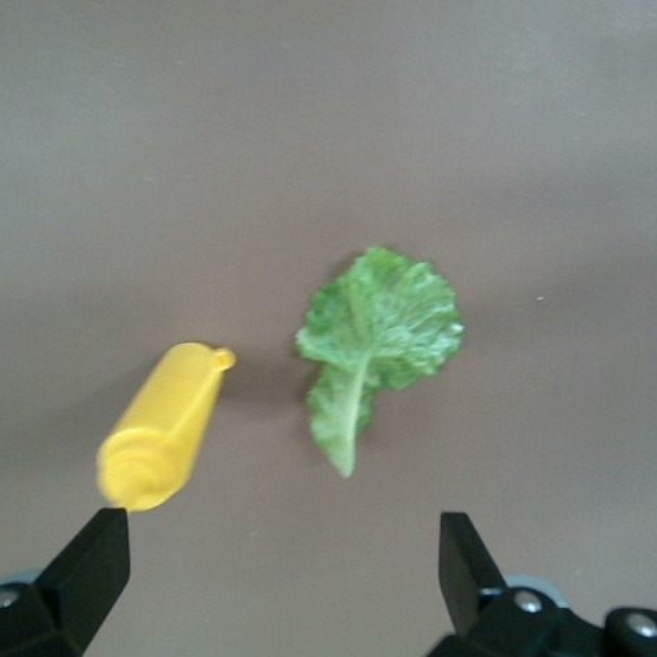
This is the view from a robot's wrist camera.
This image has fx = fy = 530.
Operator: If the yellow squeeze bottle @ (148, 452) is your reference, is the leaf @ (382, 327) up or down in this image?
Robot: up
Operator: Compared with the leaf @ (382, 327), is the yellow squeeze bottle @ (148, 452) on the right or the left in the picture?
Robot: left
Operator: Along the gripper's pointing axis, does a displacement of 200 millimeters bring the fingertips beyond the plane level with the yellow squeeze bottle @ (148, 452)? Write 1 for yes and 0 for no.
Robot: 1
